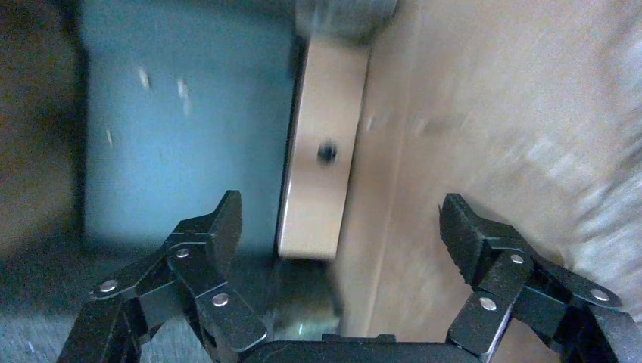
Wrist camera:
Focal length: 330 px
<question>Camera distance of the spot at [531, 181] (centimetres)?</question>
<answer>12.4 centimetres</answer>
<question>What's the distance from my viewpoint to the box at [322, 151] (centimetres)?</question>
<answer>27.8 centimetres</answer>
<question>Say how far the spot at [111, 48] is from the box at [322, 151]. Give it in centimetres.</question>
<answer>18.3 centimetres</answer>
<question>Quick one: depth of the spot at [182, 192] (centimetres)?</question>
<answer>29.1 centimetres</answer>
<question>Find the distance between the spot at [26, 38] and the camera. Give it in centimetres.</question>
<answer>22.9 centimetres</answer>
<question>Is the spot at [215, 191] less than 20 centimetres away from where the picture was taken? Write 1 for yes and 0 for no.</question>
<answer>0</answer>
